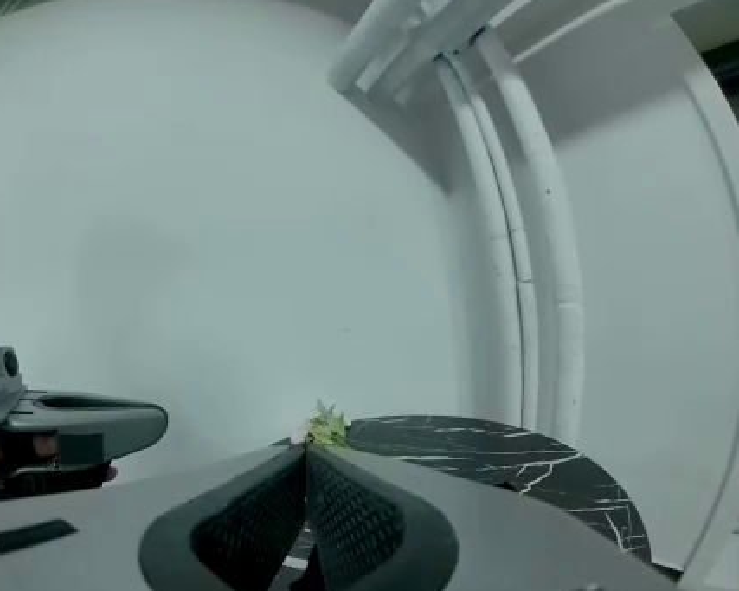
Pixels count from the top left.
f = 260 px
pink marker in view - False
